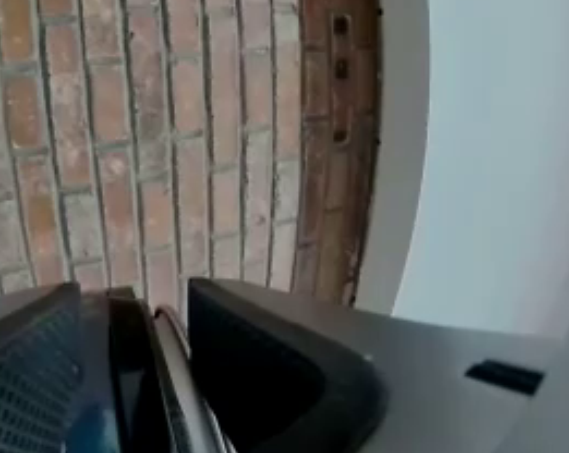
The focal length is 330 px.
Has the spot at pixel 365,142 got more than 1000 mm of space between it and the camera?
A. Yes
B. No
B
Judge whether the spot at pixel 352,31 lies more than 300 mm away from the camera.
A. Yes
B. No
A
depth from camera for the spot at pixel 16,227
A. 183 mm
B. 368 mm
B
What's the distance to the spot at pixel 97,27 from the camera position?
A. 73 mm
B. 119 mm
C. 316 mm
D. 194 mm
C
ok so the spot at pixel 238,245 and the spot at pixel 112,164, which one is further away from the camera in this shot
A. the spot at pixel 238,245
B. the spot at pixel 112,164
A
How far does the camera sit from the spot at pixel 62,101?
A. 332 mm
B. 683 mm
A
